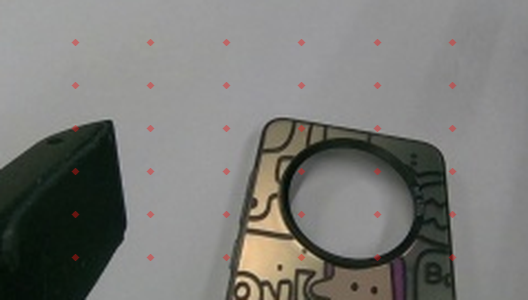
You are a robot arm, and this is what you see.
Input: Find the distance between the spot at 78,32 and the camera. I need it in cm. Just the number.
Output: 24.7
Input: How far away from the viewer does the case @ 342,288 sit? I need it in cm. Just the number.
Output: 16.6
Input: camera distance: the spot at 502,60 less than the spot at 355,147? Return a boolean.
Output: false
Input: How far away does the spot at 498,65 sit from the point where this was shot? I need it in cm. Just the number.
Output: 24.9
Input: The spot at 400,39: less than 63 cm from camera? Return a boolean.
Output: true
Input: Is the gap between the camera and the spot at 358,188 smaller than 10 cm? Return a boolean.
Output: false
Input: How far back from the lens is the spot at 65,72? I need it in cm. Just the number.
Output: 23.2
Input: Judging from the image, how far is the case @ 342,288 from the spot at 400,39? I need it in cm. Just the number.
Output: 14.9
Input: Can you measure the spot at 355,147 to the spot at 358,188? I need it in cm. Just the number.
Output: 1.7
